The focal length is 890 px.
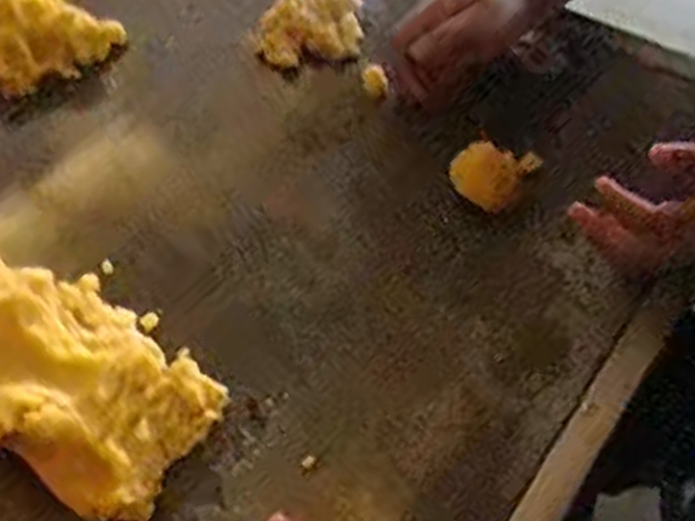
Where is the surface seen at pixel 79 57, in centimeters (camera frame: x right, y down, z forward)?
(-19.6, -14.7, 67.1)

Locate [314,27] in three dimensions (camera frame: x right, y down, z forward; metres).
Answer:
(-0.023, -0.167, 0.661)

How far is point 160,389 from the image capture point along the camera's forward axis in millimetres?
498

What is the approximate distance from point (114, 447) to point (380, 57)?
1.130 ft

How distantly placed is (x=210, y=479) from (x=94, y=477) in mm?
64

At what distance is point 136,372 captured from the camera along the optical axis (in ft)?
1.598

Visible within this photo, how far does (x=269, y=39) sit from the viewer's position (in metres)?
0.665

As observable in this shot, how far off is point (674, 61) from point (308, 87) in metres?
0.268

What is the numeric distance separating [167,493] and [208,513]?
2.5cm

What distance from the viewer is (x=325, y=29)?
66.1cm

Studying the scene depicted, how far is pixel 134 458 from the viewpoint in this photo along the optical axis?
1.560 ft

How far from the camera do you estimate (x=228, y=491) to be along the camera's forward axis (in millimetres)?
490

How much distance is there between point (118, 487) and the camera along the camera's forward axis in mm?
464

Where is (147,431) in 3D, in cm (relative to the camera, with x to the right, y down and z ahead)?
(-11.0, 9.5, 48.5)

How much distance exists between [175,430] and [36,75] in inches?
12.18

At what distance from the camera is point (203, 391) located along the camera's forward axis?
509 mm

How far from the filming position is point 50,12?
0.655 metres
